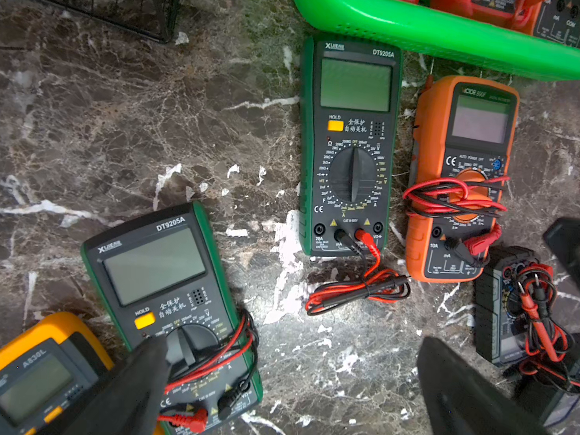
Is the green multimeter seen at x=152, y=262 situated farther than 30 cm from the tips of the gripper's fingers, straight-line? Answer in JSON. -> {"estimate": false}
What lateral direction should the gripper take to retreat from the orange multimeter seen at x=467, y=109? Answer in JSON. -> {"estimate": "left"}
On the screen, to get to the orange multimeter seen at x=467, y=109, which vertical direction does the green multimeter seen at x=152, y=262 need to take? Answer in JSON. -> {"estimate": "up"}
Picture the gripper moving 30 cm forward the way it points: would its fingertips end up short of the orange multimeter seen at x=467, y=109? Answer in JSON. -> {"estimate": false}
